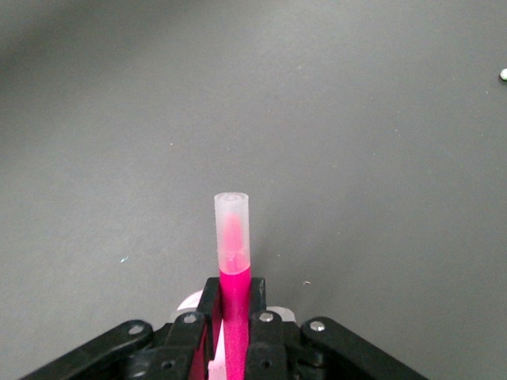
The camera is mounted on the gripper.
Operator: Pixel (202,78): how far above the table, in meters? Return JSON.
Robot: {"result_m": 0.00}
